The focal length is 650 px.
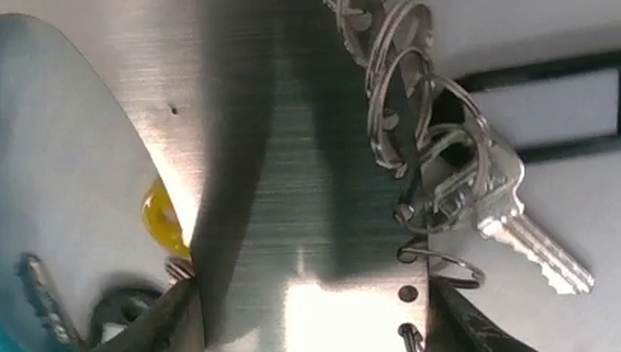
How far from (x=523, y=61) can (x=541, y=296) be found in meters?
0.057

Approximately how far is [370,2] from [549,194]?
2.31 inches

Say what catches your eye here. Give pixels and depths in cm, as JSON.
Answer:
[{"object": "dark green tag", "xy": [571, 109], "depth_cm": 13.1}]

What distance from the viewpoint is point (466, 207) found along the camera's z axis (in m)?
0.134

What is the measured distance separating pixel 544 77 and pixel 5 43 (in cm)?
10.8

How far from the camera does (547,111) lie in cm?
13.2

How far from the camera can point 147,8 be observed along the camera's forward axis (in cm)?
12.0

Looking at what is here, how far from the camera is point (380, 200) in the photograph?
0.424ft

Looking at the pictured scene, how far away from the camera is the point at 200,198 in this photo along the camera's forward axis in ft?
0.441

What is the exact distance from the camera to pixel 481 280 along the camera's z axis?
0.494ft

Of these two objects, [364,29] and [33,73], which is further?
[33,73]

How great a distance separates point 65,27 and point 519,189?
0.097 meters

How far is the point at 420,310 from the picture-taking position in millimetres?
136

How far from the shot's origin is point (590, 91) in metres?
0.129

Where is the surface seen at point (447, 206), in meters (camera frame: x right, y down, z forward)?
(0.028, 0.006, 0.131)

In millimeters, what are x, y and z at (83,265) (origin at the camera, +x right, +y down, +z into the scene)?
(-54, 22, 156)
